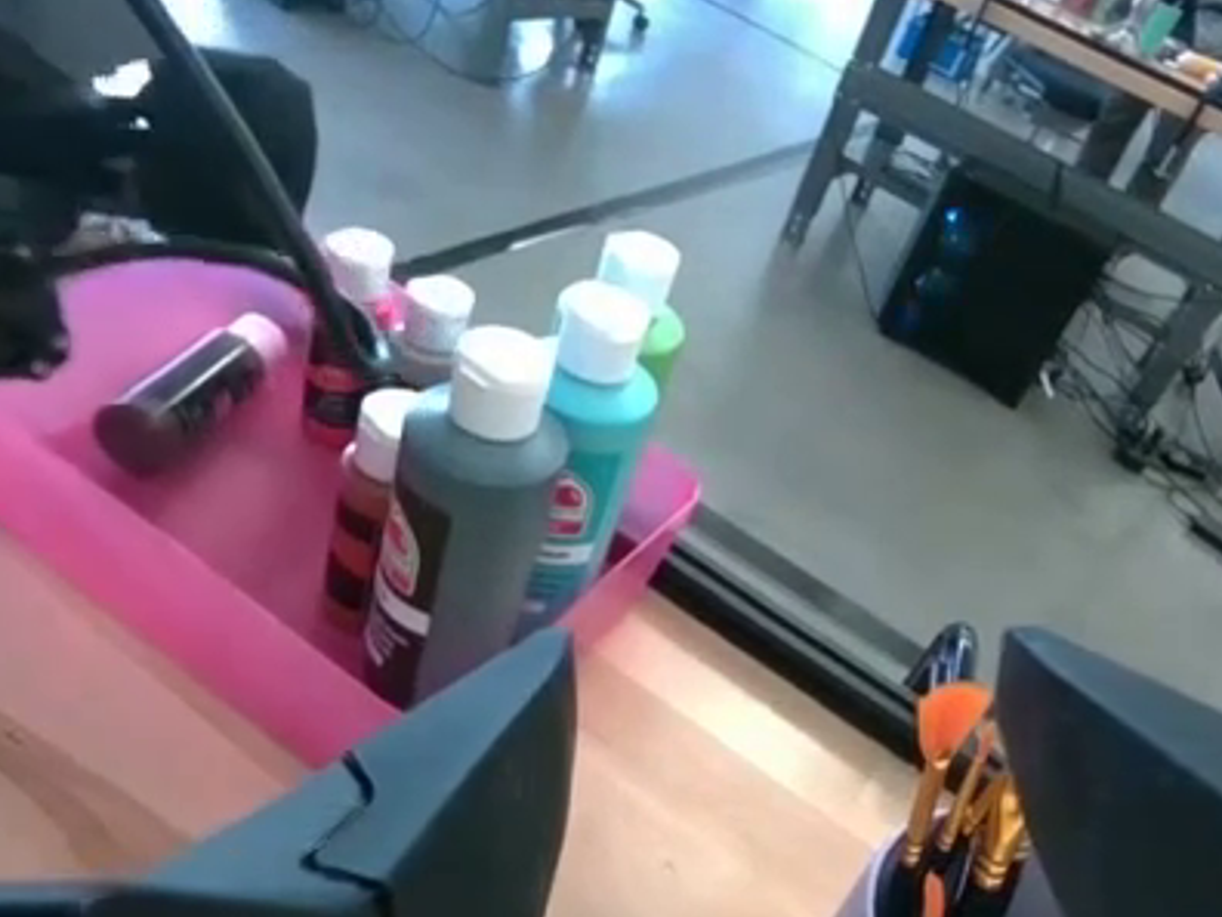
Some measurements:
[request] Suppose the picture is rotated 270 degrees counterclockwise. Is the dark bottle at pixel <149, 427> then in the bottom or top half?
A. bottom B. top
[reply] B. top
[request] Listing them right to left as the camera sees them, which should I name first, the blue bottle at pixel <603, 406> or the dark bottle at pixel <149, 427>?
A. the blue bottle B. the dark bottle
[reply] A. the blue bottle
